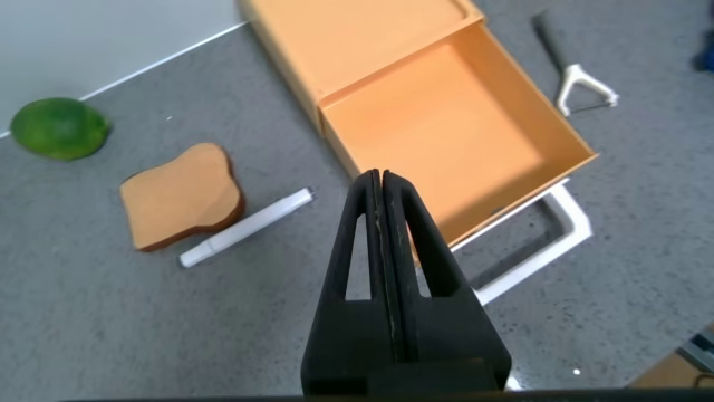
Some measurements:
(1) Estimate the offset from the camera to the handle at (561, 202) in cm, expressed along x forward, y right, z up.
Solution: (33.7, 19.9, -0.3)
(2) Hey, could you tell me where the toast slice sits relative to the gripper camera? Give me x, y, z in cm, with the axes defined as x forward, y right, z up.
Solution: (36.3, -17.0, 0.2)
